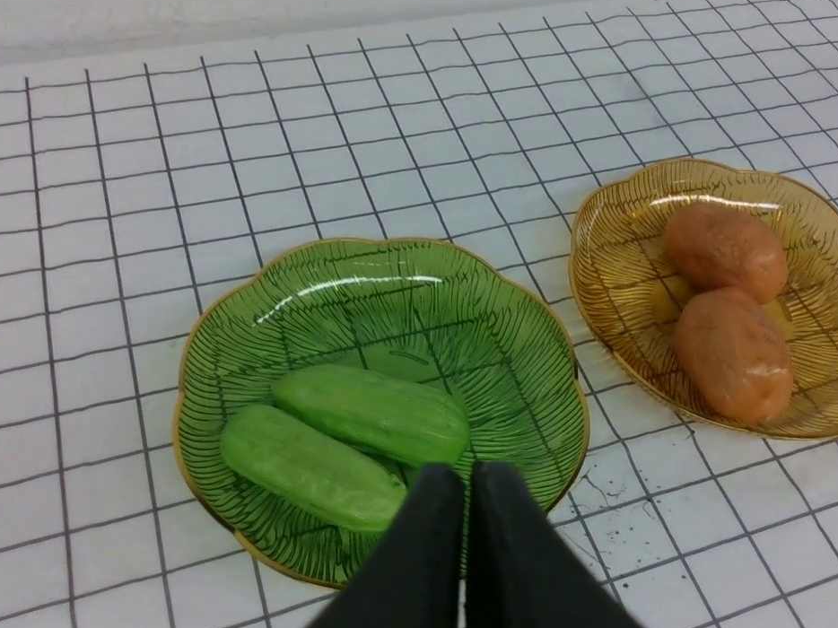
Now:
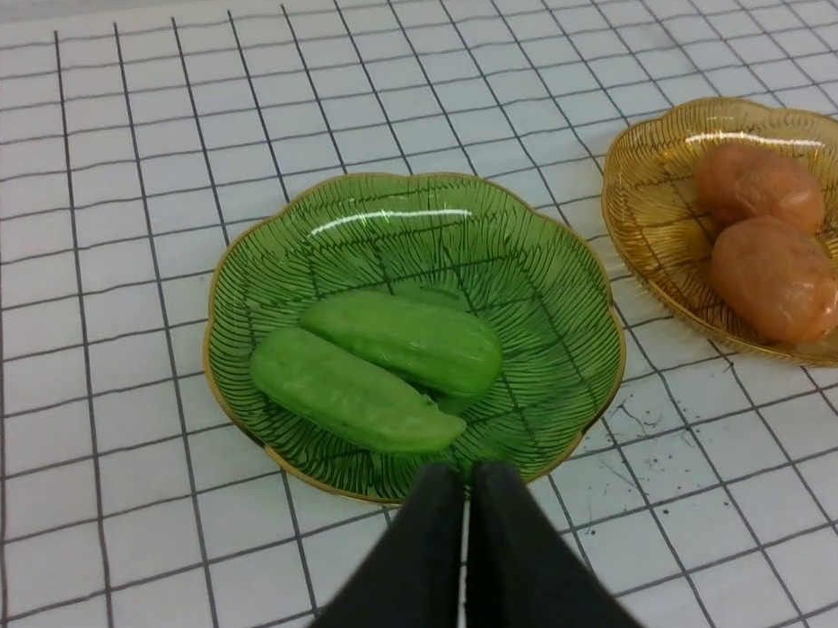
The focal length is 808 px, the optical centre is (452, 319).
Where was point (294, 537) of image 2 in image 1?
[263, 617]
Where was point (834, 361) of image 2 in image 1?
[789, 434]
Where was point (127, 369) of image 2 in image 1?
[98, 440]
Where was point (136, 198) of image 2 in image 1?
[108, 258]
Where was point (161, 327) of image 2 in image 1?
[132, 396]
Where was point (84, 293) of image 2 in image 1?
[55, 360]
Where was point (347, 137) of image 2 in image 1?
[320, 192]
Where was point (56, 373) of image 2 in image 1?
[27, 445]
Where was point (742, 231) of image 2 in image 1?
[702, 302]
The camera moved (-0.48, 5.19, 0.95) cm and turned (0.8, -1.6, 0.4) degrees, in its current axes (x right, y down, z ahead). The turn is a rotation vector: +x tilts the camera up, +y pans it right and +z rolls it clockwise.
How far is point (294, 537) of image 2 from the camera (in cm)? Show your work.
Match in image 1: (263, 617)
Lens distortion: small
Without the rotation = (263, 617) rotated by (-0.8, 1.6, -0.4) degrees = (288, 629)
Disparity in y = 629 − 537 = 92 px
Pixels from centre = 629 − 319 = 310 px
Depth = (focal length × move down − pixels from centre × move ahead) ÷ disparity = (808 × 5.19 − 310 × 0.95) ÷ 92 = (4193.52 − 294.5) ÷ 92 = 3899.02 ÷ 92 = 42.4 cm
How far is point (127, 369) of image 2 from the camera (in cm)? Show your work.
Match in image 1: (98, 440)
Lens distortion: small
Without the rotation = (98, 440) rotated by (-0.8, 1.6, -0.4) degrees = (125, 452)
Disparity in y = 452 − 369 = 83 px
Pixels from centre = 452 − 319 = 133 px
Depth = (focal length × move down − pixels from centre × move ahead) ÷ disparity = (808 × 5.19 − 133 × 0.95) ÷ 83 = (4193.52 − 126.35) ÷ 83 = 4067.17 ÷ 83 = 49.0 cm
